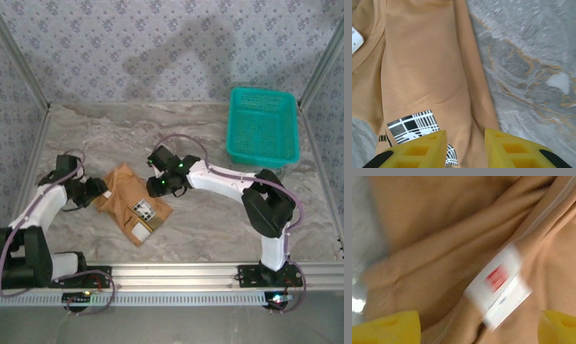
**1cm forward along the gripper axis — would that still leave it short of the neck label at x=498, y=286? (Y/N)**
Y

**The gripper should point straight at the neck label at x=498, y=286. How far must it move in each in-plane direction in centimeters? Reply in plain English.**
Approximately 0.9cm to the right and 0.0cm up.

